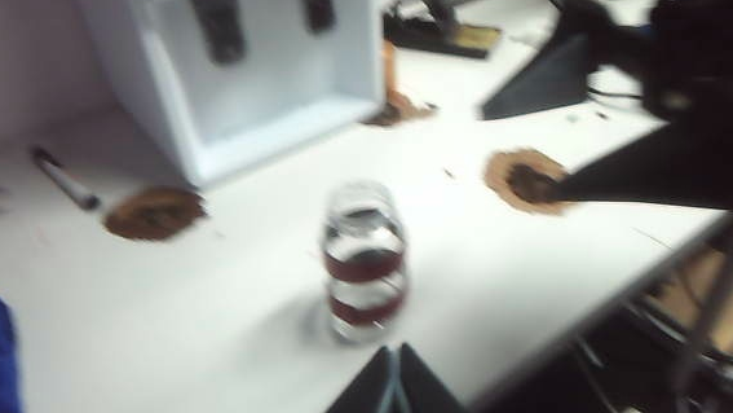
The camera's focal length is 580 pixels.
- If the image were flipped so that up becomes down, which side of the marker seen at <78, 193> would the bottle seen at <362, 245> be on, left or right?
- right
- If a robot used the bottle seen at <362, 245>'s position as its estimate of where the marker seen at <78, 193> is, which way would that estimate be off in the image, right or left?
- right
